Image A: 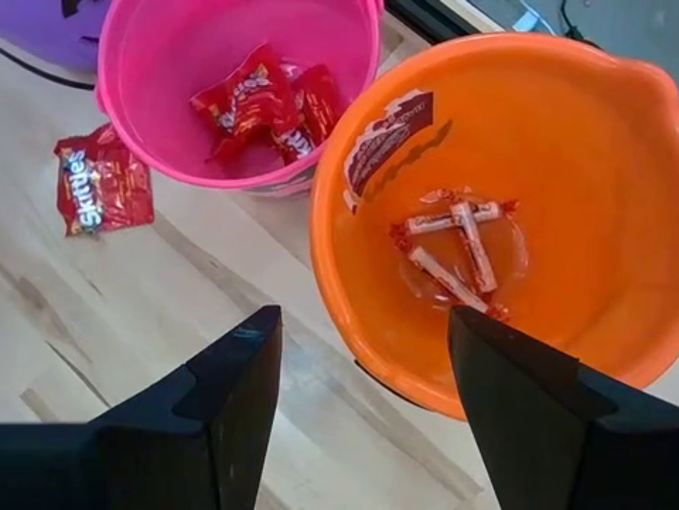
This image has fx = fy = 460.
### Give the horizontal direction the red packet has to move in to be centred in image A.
Right.

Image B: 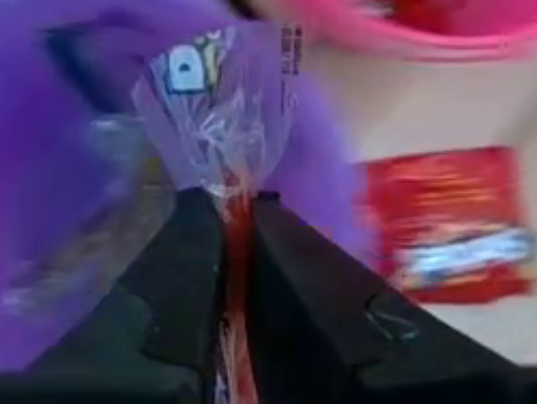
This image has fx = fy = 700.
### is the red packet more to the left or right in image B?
Right.

